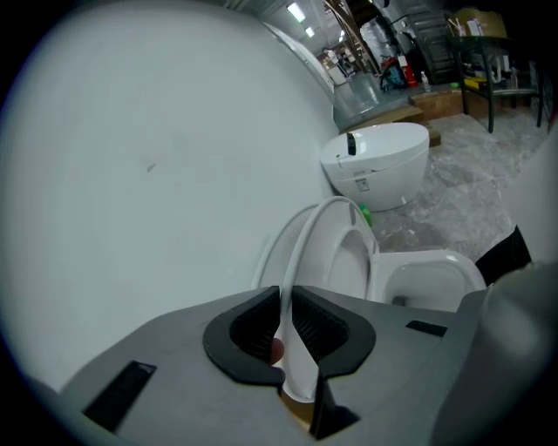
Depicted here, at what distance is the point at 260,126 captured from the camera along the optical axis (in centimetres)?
46.7

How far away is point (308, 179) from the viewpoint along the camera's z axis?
66.2 cm

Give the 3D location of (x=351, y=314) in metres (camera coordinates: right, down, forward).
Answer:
(0.040, 0.053, 0.060)

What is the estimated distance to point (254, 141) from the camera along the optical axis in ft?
1.424

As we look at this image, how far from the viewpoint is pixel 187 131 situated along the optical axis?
10.52 inches

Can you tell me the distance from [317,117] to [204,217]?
1315 mm

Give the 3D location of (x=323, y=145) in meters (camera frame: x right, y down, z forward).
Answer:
(0.342, -0.624, 0.943)

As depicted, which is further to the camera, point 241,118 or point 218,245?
point 241,118

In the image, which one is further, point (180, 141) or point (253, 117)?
point (253, 117)

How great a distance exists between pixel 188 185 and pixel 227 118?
11.40 inches

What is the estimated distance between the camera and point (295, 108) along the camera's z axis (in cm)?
72.6

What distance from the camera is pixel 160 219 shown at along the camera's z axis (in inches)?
8.64

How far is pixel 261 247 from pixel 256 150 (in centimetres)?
34.6

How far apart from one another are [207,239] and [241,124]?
418 mm

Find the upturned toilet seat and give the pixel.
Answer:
(307, 245)

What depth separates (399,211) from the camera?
2.449 feet

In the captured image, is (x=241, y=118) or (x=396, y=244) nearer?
(x=241, y=118)

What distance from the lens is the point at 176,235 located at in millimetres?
240
